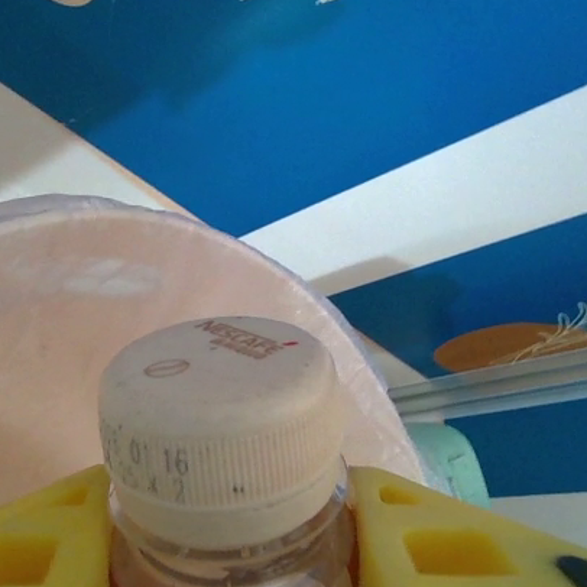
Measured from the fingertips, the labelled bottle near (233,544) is 30 millimeters away.
